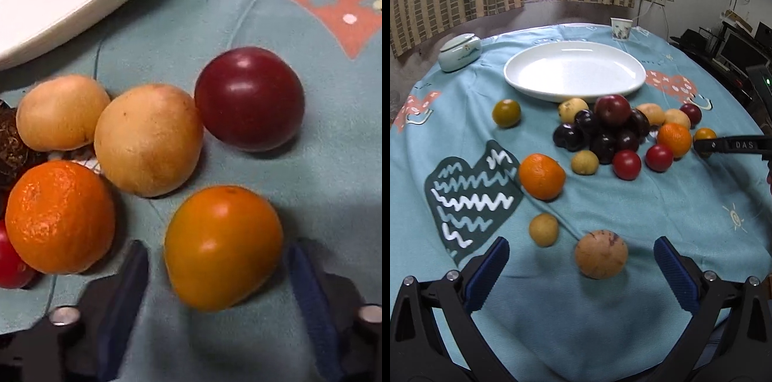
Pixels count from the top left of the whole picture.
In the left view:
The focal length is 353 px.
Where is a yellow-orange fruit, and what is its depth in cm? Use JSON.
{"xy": [224, 246], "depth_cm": 10.1}
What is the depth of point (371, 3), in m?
0.158
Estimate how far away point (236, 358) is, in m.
0.113
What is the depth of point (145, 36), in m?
0.179
